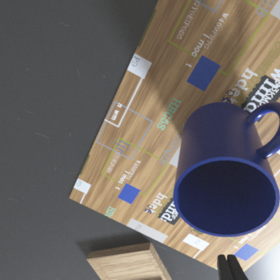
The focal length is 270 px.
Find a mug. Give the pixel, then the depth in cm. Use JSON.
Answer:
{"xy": [228, 184], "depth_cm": 28.6}

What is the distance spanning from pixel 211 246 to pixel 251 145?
241 millimetres

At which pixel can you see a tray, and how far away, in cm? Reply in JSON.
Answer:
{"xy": [128, 263], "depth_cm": 45.3}

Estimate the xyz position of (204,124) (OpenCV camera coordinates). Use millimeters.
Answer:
(61, -15, 250)

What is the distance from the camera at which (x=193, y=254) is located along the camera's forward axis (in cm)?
41.3

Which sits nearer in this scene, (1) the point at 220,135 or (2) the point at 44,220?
(1) the point at 220,135

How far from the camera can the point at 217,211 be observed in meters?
0.255

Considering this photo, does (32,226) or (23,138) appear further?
(32,226)

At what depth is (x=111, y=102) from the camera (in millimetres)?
317

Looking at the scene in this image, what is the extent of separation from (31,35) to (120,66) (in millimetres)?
101

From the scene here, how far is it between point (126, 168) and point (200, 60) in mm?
169

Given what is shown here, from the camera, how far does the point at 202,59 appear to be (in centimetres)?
27.0

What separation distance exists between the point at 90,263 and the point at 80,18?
37.5cm

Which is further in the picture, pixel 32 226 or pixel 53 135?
pixel 32 226

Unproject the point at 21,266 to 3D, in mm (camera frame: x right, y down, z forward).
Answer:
(-225, 240, 526)

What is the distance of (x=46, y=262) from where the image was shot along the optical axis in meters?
0.503

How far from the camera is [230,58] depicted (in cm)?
26.3

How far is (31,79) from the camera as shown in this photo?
32.5 cm

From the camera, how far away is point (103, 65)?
29.7cm
